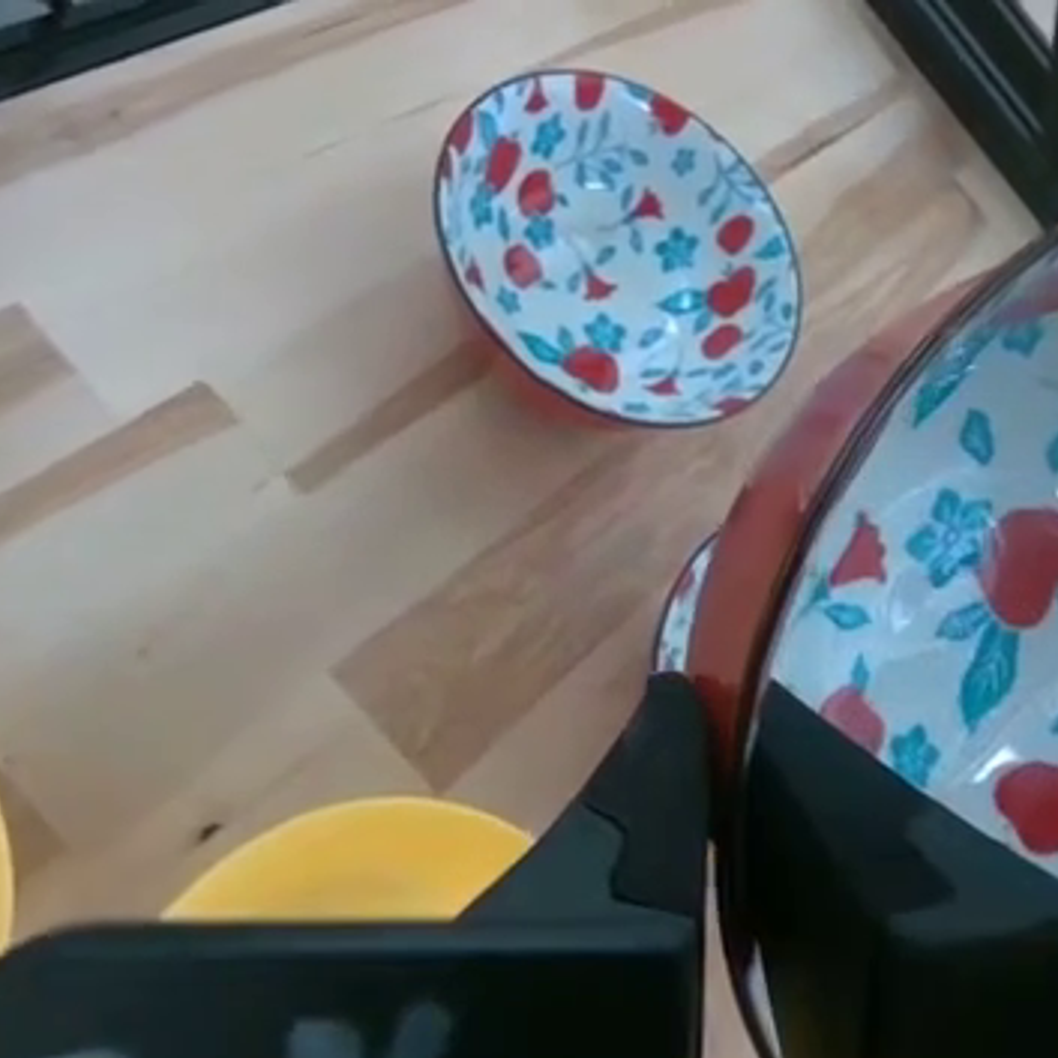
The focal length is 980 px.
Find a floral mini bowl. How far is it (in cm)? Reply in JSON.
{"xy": [618, 256], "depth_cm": 33.8}
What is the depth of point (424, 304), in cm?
31.6
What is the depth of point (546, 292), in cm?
32.6
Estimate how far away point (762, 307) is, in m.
0.32
